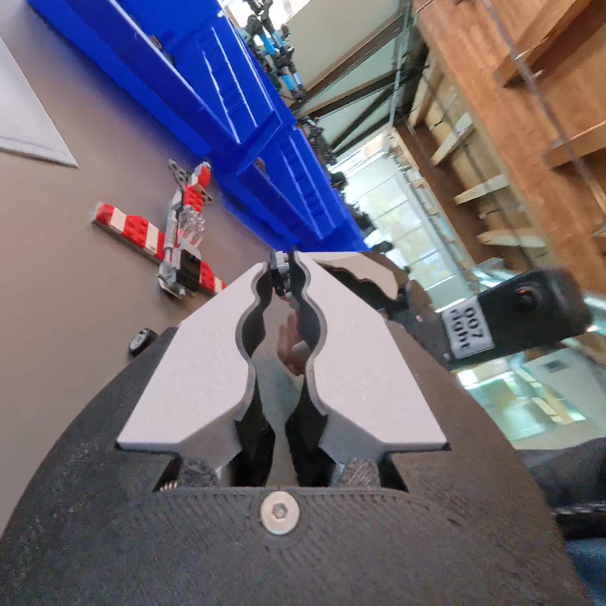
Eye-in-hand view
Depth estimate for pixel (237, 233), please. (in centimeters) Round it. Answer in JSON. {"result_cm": 37}
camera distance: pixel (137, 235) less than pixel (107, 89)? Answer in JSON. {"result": true}
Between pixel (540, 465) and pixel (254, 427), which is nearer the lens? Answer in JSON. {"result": "pixel (254, 427)"}
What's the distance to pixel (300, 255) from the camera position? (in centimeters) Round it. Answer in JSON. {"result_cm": 13}
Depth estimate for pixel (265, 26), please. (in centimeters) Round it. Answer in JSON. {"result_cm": 194}
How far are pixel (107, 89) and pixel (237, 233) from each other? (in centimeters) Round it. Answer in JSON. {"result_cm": 17}
